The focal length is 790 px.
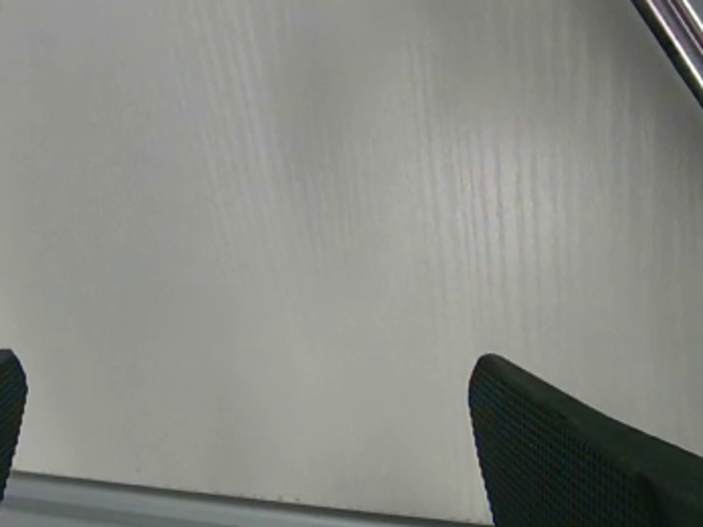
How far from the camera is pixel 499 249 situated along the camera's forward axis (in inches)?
9.66

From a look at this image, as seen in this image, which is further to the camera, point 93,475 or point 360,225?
point 93,475

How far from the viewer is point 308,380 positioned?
0.935 feet

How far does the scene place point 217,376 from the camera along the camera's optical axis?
29.5cm

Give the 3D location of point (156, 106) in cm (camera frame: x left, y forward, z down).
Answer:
(6.4, 25.4, -5.2)

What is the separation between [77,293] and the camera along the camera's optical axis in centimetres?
29.6

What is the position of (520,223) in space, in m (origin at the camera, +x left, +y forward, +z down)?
(-0.049, 0.240, -0.012)

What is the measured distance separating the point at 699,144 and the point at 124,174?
177mm

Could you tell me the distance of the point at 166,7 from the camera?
0.782 ft

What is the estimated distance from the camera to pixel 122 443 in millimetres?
323

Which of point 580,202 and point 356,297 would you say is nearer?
point 580,202

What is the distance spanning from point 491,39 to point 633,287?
3.28 inches

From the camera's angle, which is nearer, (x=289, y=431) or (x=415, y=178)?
(x=415, y=178)

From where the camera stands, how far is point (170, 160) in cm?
26.1

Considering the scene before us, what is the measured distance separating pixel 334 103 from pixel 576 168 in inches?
2.83

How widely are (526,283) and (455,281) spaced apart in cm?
2.1

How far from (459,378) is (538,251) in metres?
0.05

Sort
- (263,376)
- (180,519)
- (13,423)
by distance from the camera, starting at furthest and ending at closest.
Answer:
1. (180,519)
2. (263,376)
3. (13,423)

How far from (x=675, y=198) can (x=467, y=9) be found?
7.7 centimetres

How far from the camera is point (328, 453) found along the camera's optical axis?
0.30 metres

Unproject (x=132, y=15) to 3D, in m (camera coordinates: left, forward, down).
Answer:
(0.069, 0.242, -0.079)

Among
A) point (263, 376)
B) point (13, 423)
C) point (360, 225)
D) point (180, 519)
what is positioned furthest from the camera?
point (180, 519)

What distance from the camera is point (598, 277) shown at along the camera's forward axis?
24.2 centimetres
